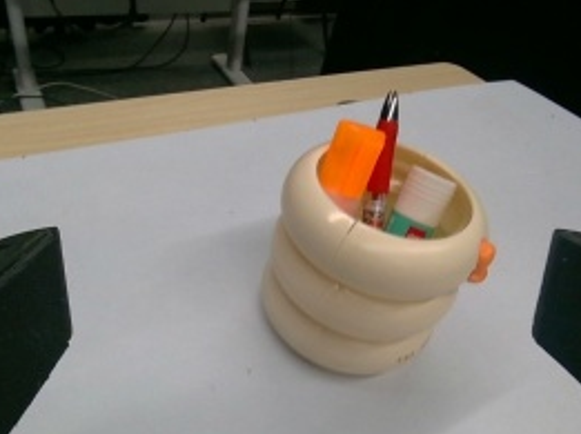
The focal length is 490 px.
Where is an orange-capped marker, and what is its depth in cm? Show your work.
Pixel: (350, 159)
Endpoints: (325, 156), (371, 174)
Size in pixels = sqrt((371 - 325)^2 + (174 - 156)^2) = 49 px
Real size: about 2.5 cm
Depth = focal length * real size / size in pixels = 490 * 2.5 / 49 = 25.0 cm
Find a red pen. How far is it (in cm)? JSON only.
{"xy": [379, 183], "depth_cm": 25.3}
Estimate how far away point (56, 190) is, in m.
0.337
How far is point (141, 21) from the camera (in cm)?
204.9
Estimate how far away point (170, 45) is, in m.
2.024
